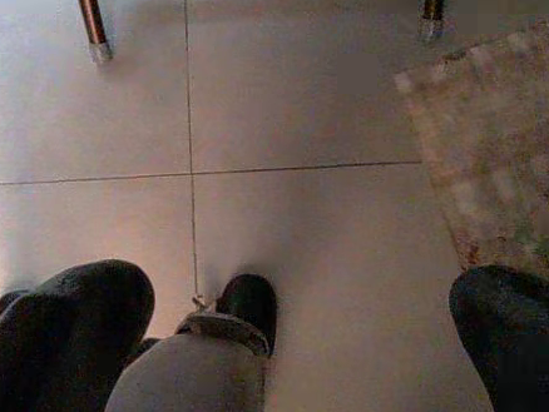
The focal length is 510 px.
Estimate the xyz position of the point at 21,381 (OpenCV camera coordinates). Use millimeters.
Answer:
(-31, 22, 60)

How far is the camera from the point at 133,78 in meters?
0.63

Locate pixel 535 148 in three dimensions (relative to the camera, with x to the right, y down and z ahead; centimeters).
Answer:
(31.9, -7.0, 63.1)

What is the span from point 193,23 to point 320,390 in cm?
47.3

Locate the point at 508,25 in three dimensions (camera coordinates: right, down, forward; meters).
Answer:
(0.287, -0.222, 0.641)

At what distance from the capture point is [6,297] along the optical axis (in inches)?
23.85

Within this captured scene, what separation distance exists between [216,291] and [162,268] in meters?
0.07

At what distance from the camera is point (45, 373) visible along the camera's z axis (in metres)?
0.06

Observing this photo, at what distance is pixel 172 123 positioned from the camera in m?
0.62

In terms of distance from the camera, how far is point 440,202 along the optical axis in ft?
2.05

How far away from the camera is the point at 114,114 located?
62.5 cm

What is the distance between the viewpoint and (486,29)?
0.64m

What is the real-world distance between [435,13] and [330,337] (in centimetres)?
40.1

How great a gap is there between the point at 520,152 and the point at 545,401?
2.046 feet

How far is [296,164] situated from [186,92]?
0.533ft

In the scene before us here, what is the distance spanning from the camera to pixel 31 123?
0.63 metres

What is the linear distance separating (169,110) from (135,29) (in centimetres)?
11.1

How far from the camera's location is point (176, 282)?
0.61m
